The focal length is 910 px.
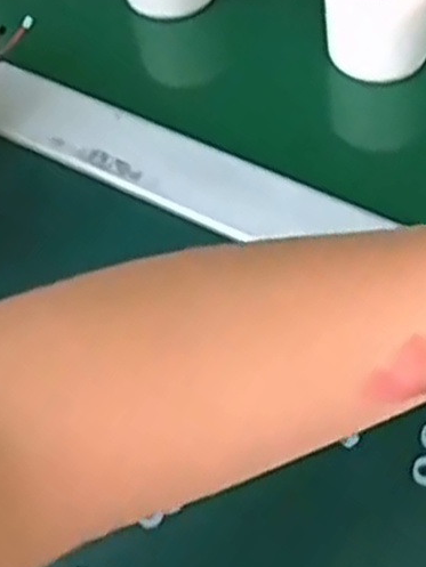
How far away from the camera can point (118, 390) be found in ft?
0.822

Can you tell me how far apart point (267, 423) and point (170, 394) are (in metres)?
0.029

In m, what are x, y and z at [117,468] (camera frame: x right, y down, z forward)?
(-0.025, 0.049, 0.254)

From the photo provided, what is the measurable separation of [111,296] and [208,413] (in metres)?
0.043

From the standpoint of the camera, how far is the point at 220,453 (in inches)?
10.37

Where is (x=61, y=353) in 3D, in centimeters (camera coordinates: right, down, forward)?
(-3.8, 1.7, 24.4)

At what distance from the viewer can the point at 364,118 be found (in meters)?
0.513

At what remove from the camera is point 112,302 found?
249mm

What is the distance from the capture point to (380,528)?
1.107 ft

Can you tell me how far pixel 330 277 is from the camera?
26.2cm

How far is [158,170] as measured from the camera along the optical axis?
0.451m

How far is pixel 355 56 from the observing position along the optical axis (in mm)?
460

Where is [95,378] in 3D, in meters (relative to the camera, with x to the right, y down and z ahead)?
(-0.030, 0.024, 0.248)

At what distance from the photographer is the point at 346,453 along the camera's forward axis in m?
0.355

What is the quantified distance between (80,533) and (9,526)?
22 mm
